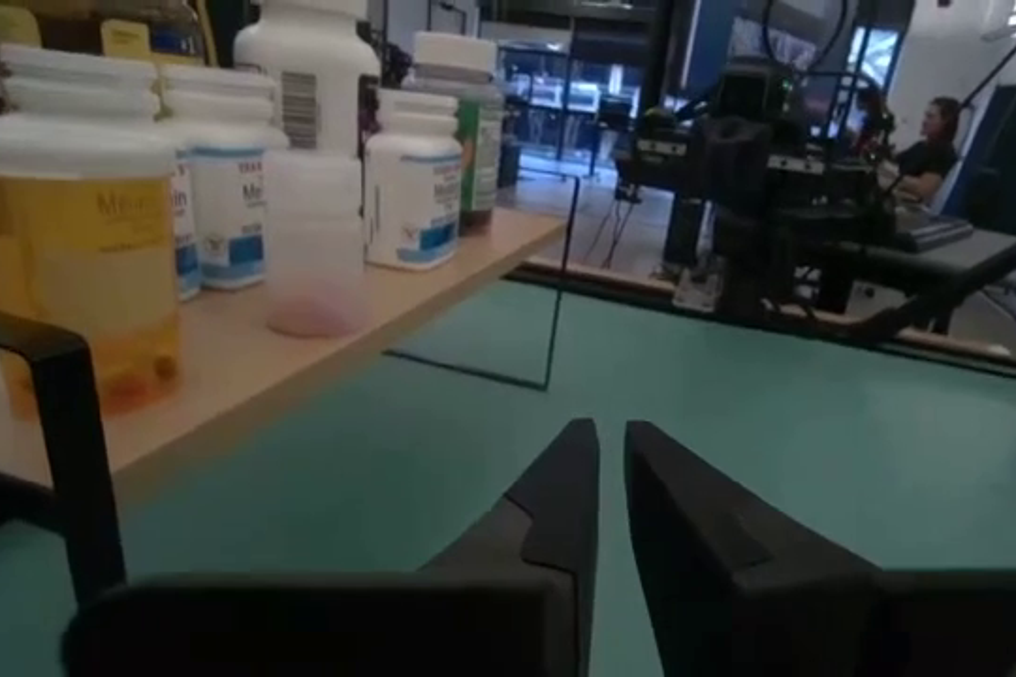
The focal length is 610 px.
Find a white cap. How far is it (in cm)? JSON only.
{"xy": [452, 49], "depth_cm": 34.3}
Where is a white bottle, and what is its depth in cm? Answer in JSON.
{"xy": [414, 151], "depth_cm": 28.3}
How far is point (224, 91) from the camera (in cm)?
23.1
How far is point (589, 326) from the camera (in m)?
0.687
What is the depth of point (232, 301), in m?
0.235
